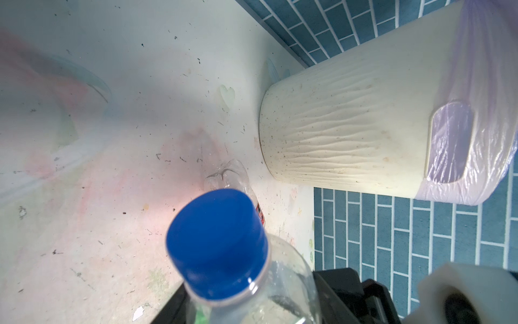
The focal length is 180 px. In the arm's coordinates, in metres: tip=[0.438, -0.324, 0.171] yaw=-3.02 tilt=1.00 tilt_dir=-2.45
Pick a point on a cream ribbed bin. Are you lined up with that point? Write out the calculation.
Cream ribbed bin: pixel (350, 125)
Spot straight below the gripper: (129, 230)
Offset right in the image ≈ 0.213 m
Offset up in the image ≈ 0.117 m
Image right, in the arm's axes = (cos(yaw), sin(yaw)) = (cos(-3.02), sin(-3.02)) = (-0.993, -0.121)
Image up, in the arm's axes = (-sin(yaw), cos(yaw)) = (0.121, -0.993)
Move = offset right · image right + offset up · image up = 0.213 · (-0.993, -0.121) + 0.117 · (0.121, -0.993) = (-0.197, -0.142) m
New position = tip + move = (0.438, -0.324) + (-0.197, -0.142) = (0.241, -0.466) m
Length of the move = √((-0.197)² + (-0.142)²) = 0.243 m
Lined up (within 0.02 m)? 0.243 ≥ 0.02, so no
